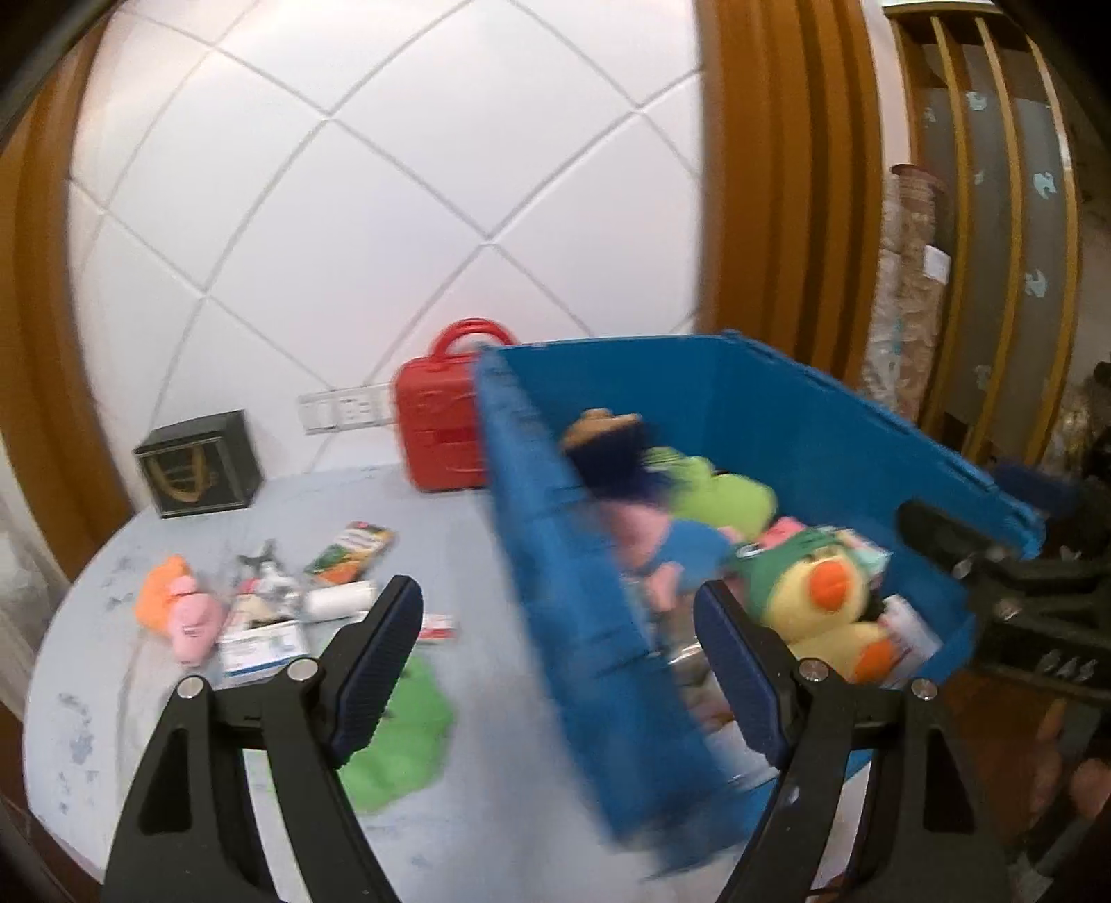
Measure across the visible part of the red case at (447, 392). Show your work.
Physical size ~ 30.8 cm
Edges: (426, 492), (463, 318)
Size in pixels = sqrt((463 - 426)**2 + (492 - 318)**2) = 178 px
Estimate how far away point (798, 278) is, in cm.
68.7
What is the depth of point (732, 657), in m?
0.08
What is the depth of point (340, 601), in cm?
48.6
